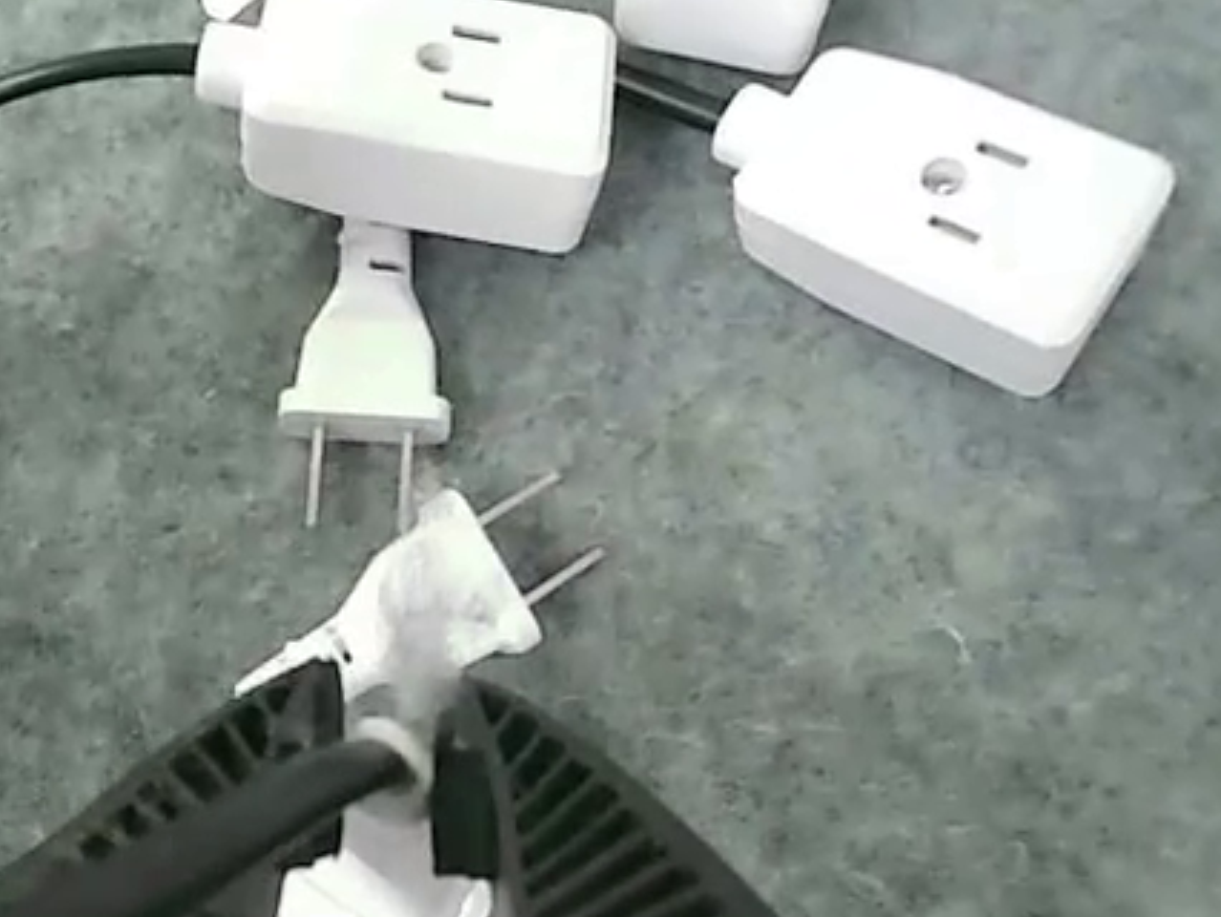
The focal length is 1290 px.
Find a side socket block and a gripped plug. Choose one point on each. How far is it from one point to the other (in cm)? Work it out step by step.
Side socket block: pixel (947, 213), depth ≈ 16.7 cm
Gripped plug: pixel (454, 591), depth ≈ 16.7 cm
Gap in the image plane ≈ 8.0 cm
Depth gap = 16.7 - 16.7 = 0.0 cm
Distance = √(gap in the image plane² + depth gap²) = √(8.0² + 0.0²) = 8.0 cm
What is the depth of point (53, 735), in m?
0.19
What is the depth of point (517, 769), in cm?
11.5
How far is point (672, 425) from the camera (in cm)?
18.8
